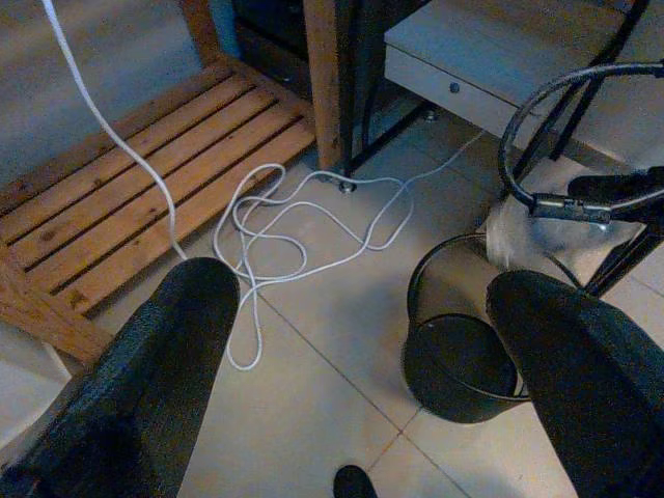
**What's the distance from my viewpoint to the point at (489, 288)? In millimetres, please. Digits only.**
107

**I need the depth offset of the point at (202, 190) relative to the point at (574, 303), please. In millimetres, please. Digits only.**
791

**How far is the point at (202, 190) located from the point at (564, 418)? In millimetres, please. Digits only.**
865

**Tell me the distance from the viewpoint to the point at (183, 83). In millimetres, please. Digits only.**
1024

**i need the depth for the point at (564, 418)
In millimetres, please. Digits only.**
73

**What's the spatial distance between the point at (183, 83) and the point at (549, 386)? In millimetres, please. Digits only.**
1114

